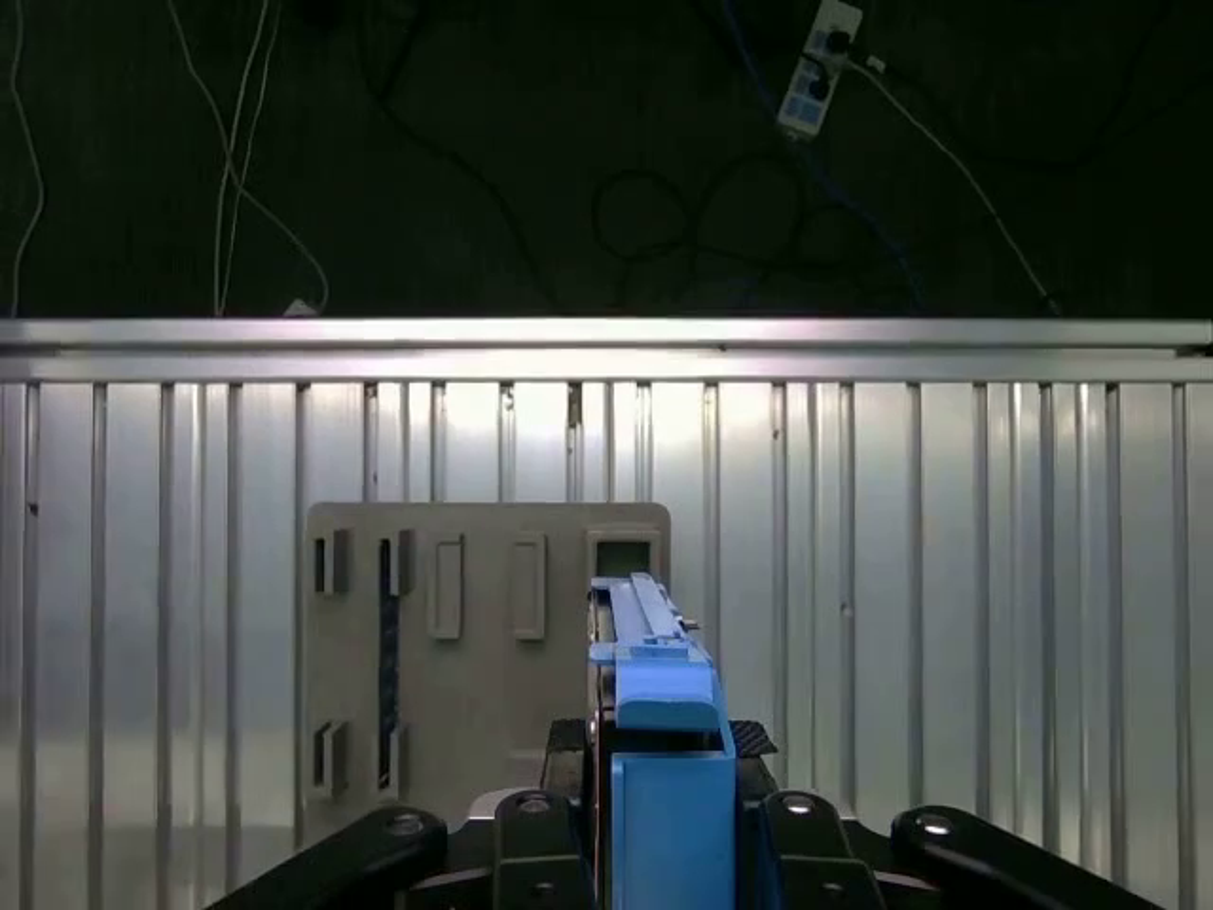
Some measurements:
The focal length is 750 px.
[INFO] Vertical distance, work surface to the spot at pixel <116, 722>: 0 mm
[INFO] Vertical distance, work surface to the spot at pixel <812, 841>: 335 mm
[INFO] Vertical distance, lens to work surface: 439 mm
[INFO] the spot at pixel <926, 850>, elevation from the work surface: 332 mm
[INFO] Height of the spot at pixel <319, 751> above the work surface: 26 mm
